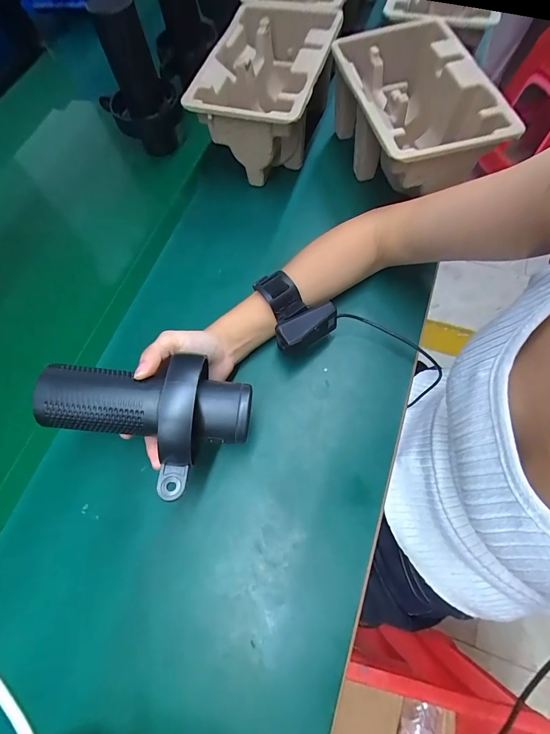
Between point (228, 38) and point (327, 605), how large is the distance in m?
0.666

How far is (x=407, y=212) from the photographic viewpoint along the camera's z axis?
1.185ft

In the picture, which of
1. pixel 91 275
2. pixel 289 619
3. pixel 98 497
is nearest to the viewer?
pixel 289 619

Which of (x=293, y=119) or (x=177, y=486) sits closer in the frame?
(x=177, y=486)

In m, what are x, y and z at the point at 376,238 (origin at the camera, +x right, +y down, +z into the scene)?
(0.110, -0.139, 0.378)

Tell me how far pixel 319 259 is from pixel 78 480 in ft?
1.137

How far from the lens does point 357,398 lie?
38.1 centimetres

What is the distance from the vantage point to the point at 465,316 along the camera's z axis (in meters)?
1.132

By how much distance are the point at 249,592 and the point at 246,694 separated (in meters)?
0.073

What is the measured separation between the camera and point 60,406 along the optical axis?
28.0cm

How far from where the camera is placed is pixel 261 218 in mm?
474

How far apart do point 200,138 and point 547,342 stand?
1.797ft

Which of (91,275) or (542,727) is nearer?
(542,727)

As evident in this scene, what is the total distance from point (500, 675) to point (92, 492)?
40.93 inches

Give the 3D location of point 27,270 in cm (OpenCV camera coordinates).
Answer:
(-77.1, -30.2, 109.1)

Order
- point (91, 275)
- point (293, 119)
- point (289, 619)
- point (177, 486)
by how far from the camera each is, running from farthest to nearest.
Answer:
point (91, 275)
point (293, 119)
point (289, 619)
point (177, 486)

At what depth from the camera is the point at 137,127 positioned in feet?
1.640

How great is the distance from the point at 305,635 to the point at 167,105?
0.676 meters

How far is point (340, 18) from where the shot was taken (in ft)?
1.483

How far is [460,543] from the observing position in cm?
35.9

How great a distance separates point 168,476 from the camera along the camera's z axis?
11.01 inches

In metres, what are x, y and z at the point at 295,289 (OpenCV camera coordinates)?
(0.021, -0.082, 0.368)
